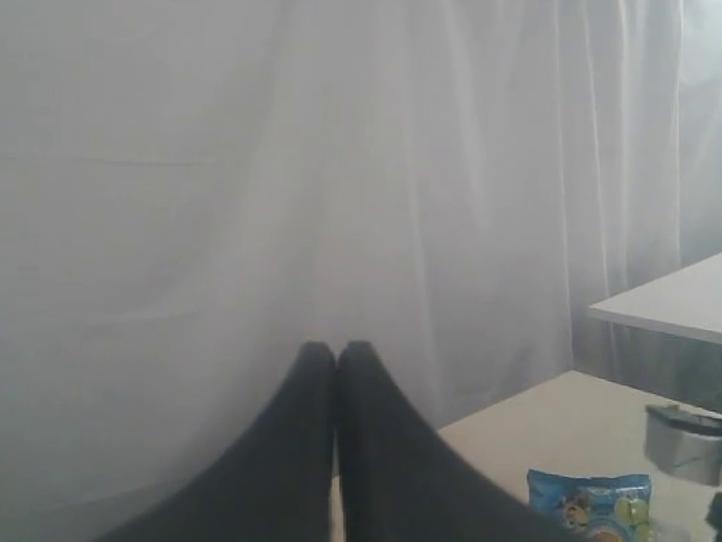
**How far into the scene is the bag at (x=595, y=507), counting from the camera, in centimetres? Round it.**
56 cm from the camera.

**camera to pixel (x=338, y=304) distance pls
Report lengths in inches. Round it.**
I'd say 44 in.

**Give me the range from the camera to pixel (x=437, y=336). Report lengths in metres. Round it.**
Estimated at 1.27 m.

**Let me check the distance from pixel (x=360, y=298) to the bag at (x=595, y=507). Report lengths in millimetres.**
Approximately 630 mm.

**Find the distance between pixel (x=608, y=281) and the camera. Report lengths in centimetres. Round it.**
That's 161 cm.

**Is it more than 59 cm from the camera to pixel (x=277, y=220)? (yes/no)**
yes

